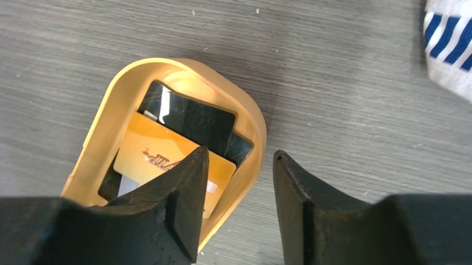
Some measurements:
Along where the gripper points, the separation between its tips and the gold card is 3 cm.
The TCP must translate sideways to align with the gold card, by 6 cm to the left.
